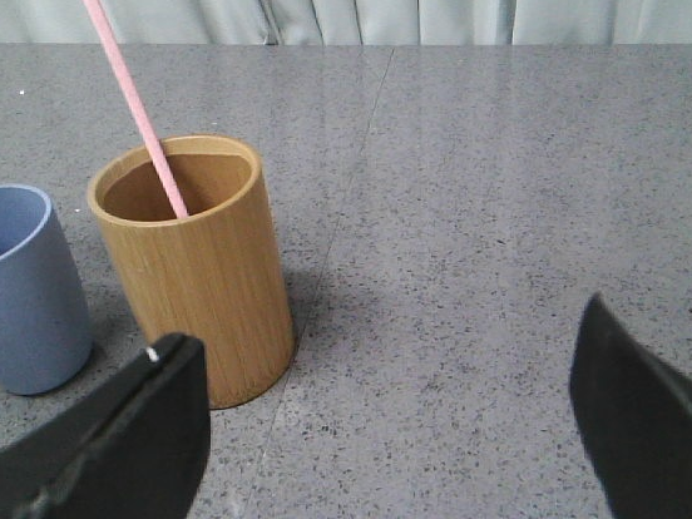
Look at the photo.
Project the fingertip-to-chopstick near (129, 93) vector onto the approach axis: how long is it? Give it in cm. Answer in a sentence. The chopstick near (129, 93) is 21.4 cm ahead.
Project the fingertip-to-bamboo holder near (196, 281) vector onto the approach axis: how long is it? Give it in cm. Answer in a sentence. The bamboo holder near (196, 281) is 16.2 cm ahead.
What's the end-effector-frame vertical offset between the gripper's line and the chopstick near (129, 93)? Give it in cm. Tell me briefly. 1.3 cm up.
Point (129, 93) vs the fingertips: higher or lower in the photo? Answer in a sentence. Point (129, 93) is higher in the photo.
